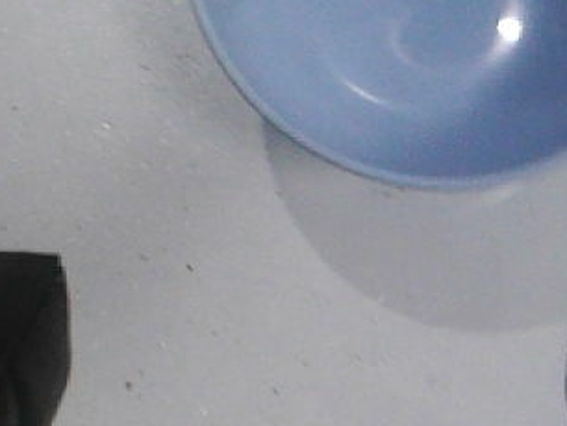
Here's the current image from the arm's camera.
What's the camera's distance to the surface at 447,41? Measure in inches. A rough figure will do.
Somewhere near 11 in.
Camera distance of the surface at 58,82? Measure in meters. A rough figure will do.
Close to 0.30 m.
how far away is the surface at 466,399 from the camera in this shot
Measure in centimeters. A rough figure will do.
Estimated at 28 cm.
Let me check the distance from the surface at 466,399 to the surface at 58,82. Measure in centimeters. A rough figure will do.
Close to 16 cm.
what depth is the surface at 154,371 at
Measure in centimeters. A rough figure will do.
Close to 29 cm.
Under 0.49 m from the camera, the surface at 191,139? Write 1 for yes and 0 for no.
1
